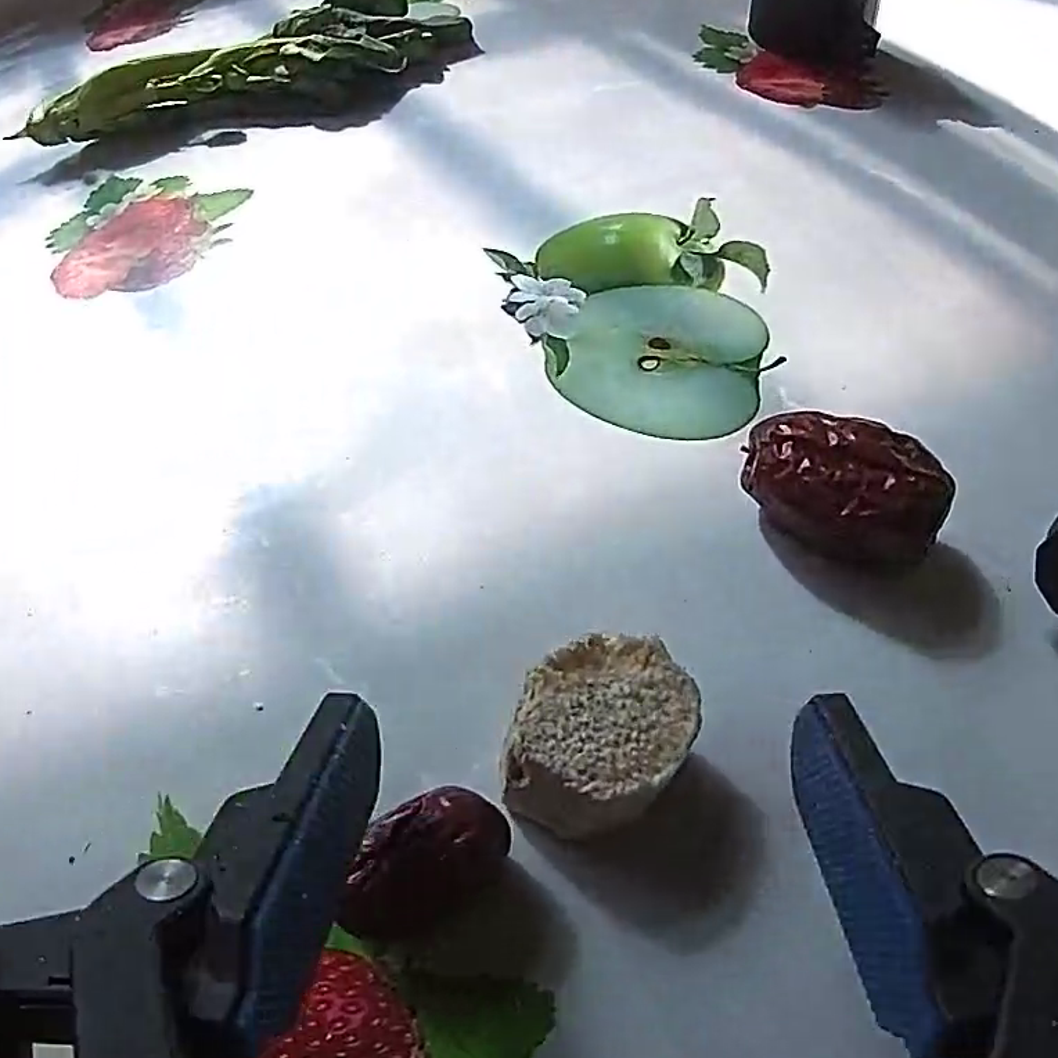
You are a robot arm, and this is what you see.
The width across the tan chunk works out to 2.8 cm.
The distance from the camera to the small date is 11.9 cm.
